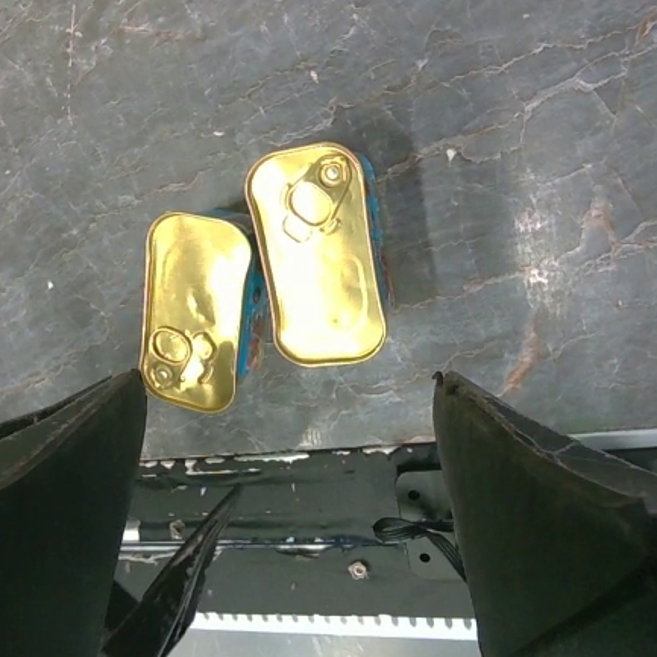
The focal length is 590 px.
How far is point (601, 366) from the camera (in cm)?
29.6
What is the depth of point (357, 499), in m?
0.352
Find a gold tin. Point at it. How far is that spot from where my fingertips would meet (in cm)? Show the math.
Where the fingertips would meet: pixel (286, 393), depth: about 14.9 cm
Gold tin: pixel (313, 204), depth: about 26.7 cm
Ahead = object depth - fingertip depth = 26.7 - 14.9 = 11.8 cm
Right of the fingertips: about 1.0 cm
Down from the fingertips: about -7.2 cm
Total distance = sqrt(ahead^2 + right^2 + down^2) = sqrt(11.8^2 + 1.0^2 + (-7.2)^2) = 13.9 cm
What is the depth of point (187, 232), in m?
0.286
